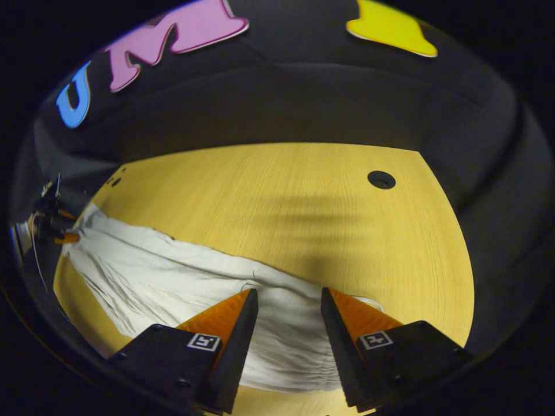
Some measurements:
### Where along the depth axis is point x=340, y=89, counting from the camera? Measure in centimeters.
Approx. 27.3 centimeters

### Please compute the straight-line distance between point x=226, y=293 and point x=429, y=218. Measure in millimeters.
Approx. 309 millimeters

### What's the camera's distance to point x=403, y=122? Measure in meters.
Approx. 0.302 meters

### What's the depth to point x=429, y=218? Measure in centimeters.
Approx. 21.7 centimeters

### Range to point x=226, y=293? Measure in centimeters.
Approx. 18.1 centimeters

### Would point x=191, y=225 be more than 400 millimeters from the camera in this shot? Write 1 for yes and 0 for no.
0

